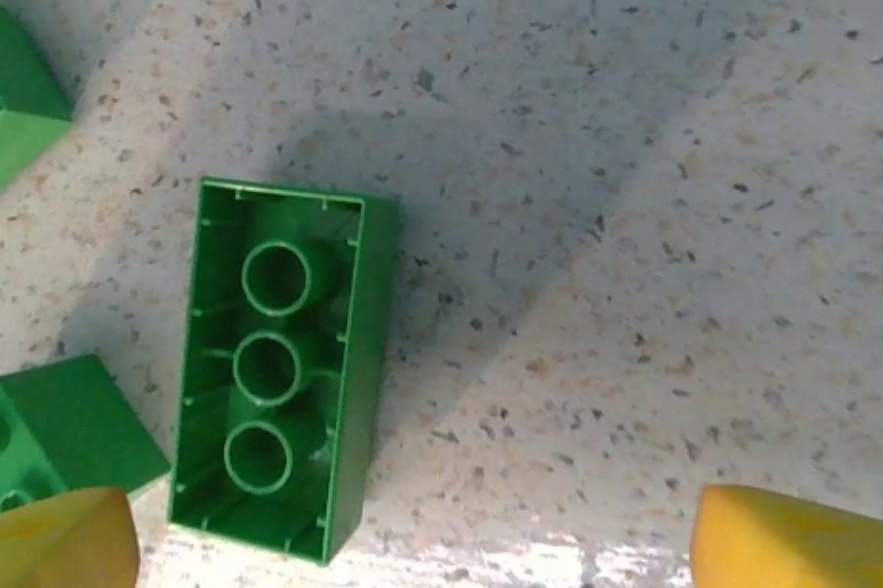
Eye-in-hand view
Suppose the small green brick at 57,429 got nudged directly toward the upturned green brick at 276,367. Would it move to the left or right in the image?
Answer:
right
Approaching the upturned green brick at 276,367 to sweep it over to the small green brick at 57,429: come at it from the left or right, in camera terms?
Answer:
right
